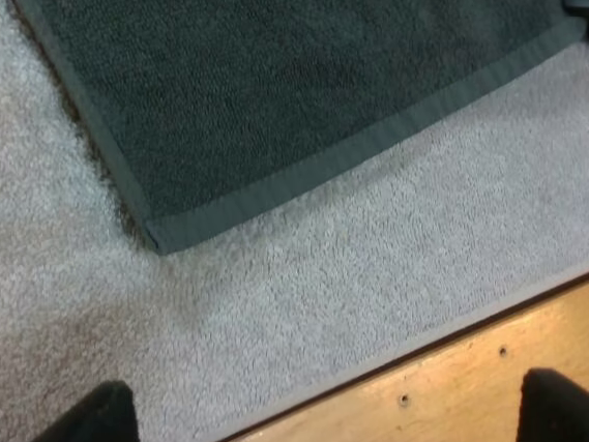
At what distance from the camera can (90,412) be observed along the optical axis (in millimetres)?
82

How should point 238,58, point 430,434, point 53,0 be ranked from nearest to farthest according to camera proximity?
point 53,0 < point 238,58 < point 430,434

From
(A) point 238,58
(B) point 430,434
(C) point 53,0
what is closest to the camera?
(C) point 53,0

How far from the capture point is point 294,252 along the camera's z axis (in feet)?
0.958

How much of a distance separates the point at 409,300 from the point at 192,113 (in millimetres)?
143

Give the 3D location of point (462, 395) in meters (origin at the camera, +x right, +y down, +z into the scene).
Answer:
(0.087, 0.091, 0.328)

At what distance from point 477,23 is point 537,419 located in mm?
292

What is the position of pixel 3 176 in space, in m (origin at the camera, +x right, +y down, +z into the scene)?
(-0.108, -0.016, 0.238)

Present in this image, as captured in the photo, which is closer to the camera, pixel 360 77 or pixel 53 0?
pixel 53 0

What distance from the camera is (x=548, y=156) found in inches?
14.42

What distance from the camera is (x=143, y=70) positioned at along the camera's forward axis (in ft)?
0.858

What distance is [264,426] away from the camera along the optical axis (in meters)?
0.276

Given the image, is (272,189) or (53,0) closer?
(53,0)

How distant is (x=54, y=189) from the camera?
24.6 centimetres

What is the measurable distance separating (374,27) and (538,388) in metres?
0.252

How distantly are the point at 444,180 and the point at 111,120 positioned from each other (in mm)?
172

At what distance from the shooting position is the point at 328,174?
300mm

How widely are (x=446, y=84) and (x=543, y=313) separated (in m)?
0.141

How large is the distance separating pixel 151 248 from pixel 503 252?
19.6 cm

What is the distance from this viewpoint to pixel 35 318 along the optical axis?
24.2 centimetres

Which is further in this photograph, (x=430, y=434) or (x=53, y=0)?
(x=430, y=434)

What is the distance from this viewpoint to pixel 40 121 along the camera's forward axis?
244 mm

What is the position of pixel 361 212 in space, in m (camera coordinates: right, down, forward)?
(0.033, -0.004, 0.309)
